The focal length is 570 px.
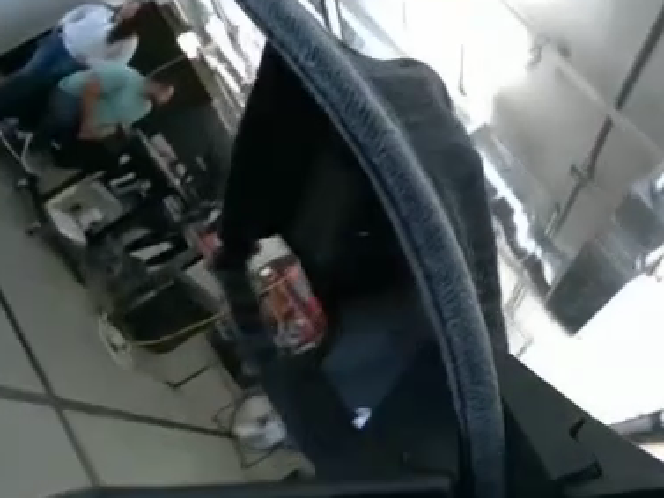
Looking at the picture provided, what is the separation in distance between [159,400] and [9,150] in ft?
6.934

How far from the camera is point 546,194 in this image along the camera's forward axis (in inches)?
153.76

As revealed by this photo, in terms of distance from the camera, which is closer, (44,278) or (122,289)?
(44,278)

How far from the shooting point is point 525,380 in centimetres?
8.3

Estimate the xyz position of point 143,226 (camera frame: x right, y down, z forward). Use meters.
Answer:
(-1.348, -0.162, 4.411)

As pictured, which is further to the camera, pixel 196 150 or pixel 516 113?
pixel 196 150

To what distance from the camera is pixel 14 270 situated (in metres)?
3.392

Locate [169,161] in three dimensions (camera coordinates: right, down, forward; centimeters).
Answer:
(-118.3, -65.2, 450.0)

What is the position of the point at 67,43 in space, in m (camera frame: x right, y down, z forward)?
(-1.798, -1.421, 4.287)

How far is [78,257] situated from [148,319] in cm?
62.1

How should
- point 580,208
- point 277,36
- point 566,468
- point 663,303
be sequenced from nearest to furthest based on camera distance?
point 566,468, point 277,36, point 663,303, point 580,208

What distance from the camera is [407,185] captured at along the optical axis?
76 mm

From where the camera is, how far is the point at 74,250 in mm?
4161

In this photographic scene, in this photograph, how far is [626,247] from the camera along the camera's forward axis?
2854mm

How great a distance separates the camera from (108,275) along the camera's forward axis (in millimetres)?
4313

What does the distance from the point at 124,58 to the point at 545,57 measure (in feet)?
9.632

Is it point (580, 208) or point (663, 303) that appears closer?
point (663, 303)

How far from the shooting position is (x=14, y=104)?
171.25 inches

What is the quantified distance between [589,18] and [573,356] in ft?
7.824

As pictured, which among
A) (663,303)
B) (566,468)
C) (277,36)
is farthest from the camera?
(663,303)

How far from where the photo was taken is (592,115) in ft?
10.088

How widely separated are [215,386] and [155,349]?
3.022 feet

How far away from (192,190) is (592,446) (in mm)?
4617
